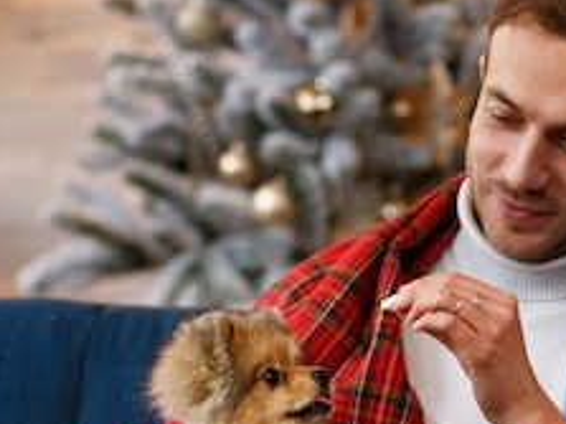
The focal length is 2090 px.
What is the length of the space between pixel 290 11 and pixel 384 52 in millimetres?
196

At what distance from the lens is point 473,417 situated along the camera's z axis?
2034 mm

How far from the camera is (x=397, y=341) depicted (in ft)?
6.77

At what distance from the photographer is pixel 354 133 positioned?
3.92 metres

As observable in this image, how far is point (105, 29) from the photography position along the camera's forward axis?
16.7 feet

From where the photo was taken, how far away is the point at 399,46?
4036 millimetres

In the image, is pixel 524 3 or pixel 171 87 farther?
pixel 171 87

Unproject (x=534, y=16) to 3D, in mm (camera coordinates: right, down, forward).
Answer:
(244, -190, 2028)

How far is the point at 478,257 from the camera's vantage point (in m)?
2.14

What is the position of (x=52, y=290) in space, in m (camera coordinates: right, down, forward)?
(-0.46, 0.16, 4.23)

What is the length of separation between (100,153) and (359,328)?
2.29 meters

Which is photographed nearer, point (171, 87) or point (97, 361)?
point (97, 361)

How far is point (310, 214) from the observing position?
391 centimetres

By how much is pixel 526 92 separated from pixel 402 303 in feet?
1.03

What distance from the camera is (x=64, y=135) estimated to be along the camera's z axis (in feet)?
16.8

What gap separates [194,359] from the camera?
1.88m

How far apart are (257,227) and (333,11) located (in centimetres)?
45

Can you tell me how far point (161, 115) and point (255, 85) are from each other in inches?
12.2

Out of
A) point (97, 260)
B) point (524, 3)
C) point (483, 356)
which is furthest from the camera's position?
point (97, 260)

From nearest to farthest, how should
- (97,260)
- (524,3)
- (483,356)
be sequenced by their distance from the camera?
1. (483,356)
2. (524,3)
3. (97,260)

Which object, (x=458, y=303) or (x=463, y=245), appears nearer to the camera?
(x=458, y=303)

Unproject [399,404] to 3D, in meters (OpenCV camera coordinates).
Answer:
(0.11, 0.19, 2.04)

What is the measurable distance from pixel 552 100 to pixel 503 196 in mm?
115
